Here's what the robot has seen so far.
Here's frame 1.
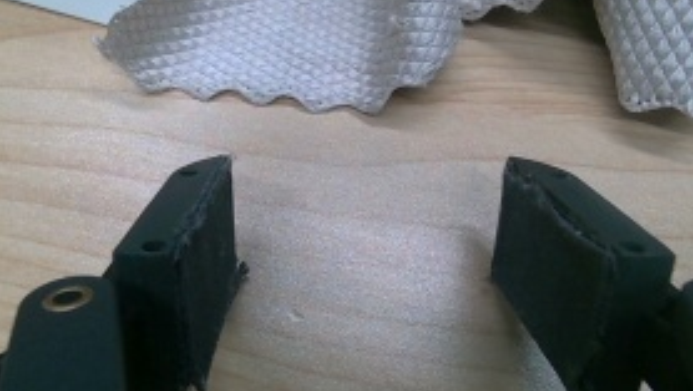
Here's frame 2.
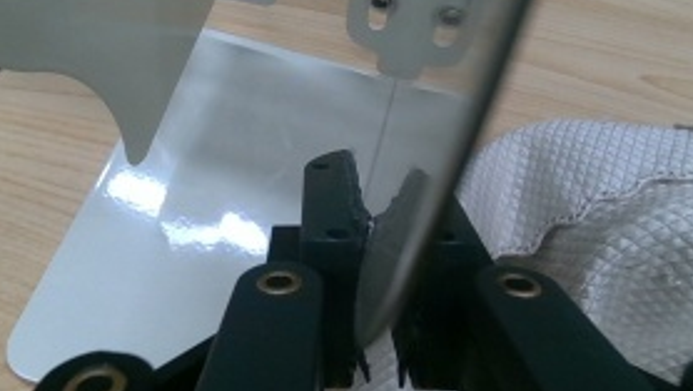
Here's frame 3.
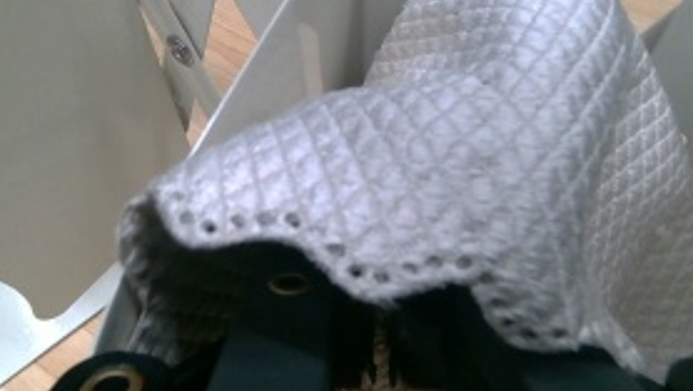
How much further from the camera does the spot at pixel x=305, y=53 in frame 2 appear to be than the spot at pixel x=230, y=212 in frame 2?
Approximately 0.037 metres
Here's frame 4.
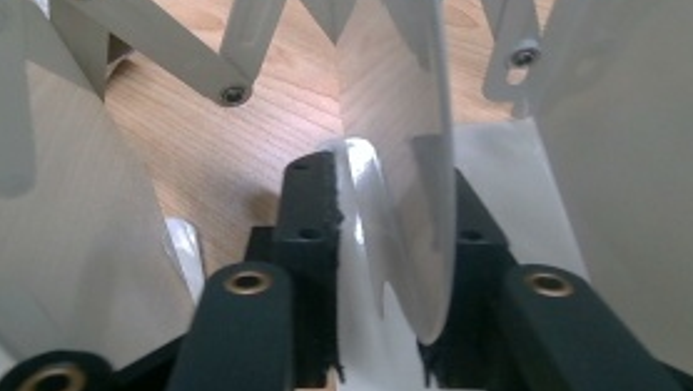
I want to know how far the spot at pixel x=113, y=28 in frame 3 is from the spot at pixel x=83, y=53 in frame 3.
Approximately 0.010 metres
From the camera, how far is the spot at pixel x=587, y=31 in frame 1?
Approximately 0.143 metres
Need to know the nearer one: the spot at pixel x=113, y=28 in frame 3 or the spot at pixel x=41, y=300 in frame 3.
The spot at pixel x=113, y=28 in frame 3
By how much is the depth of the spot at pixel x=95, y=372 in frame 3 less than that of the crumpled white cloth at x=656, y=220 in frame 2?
0.060 metres
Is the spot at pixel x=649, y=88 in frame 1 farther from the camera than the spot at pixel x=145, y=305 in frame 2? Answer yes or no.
No
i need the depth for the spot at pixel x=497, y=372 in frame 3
Approximately 0.063 metres
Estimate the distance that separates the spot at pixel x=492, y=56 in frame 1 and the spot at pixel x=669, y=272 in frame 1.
Approximately 0.084 metres
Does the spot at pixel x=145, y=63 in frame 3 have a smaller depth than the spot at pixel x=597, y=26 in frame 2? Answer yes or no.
Yes
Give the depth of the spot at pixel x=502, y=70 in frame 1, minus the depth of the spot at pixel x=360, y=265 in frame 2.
0.055 metres
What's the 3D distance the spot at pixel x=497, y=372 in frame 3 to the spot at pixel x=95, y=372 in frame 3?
Approximately 0.046 metres
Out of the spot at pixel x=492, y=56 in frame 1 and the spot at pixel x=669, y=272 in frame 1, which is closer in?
The spot at pixel x=669, y=272 in frame 1
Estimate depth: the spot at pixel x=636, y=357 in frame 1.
Approximately 0.071 metres
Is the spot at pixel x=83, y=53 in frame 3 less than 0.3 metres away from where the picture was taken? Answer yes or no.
Yes
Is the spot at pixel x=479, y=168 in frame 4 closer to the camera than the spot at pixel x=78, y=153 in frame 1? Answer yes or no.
No
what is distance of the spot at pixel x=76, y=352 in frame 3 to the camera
Approximately 0.199 metres
